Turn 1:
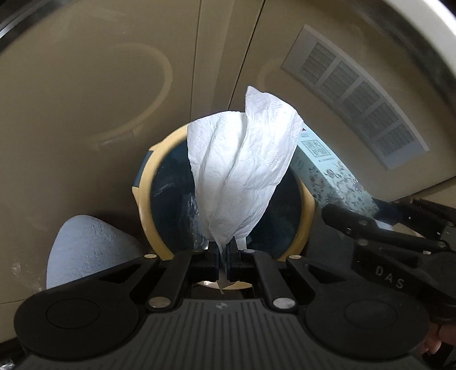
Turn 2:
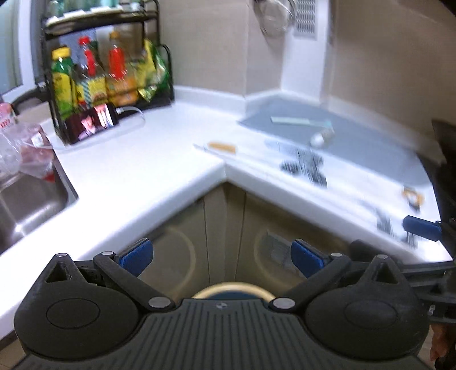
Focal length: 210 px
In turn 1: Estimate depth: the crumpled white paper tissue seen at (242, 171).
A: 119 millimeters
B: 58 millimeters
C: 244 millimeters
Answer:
A
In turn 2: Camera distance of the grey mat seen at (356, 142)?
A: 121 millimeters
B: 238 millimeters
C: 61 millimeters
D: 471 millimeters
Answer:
D
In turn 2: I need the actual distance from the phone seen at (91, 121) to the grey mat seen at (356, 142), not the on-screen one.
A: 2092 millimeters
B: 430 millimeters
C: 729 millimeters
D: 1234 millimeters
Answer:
C
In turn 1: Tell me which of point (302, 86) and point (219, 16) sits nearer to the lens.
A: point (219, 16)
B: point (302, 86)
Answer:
A
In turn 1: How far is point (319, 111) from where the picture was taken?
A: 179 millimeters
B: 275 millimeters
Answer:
B
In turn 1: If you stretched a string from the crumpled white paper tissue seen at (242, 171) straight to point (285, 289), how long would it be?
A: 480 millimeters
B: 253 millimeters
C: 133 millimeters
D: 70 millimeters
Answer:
D
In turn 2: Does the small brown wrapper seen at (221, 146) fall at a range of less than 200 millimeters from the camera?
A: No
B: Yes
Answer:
A
